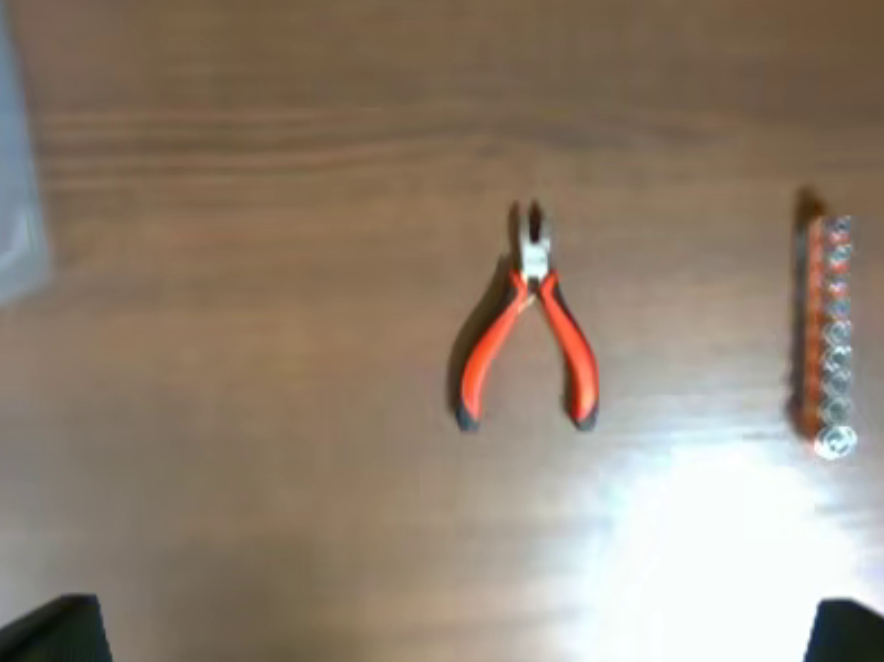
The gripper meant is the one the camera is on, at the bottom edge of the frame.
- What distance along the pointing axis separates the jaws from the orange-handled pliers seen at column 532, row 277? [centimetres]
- 26.7 centimetres
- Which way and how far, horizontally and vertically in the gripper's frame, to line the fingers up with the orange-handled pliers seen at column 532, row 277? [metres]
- Right: 0.039 metres, down: 0.036 metres
